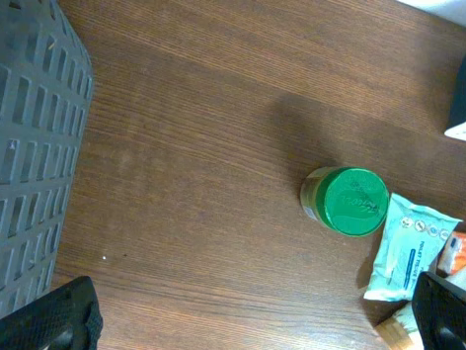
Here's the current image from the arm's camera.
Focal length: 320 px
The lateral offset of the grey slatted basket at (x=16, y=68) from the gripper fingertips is 13 centimetres to the left.
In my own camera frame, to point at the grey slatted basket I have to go up.
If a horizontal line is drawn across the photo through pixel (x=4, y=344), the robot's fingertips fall above it.
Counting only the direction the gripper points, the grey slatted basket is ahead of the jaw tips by 12 centimetres.
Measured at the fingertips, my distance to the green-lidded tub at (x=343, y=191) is 22 centimetres.
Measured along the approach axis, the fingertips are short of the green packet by 24 centimetres.
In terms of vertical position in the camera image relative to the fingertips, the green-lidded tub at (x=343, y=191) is further up.
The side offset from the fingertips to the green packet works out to 19 centimetres to the right.
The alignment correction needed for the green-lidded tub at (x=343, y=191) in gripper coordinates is 8 centimetres to the right and 7 centimetres down.
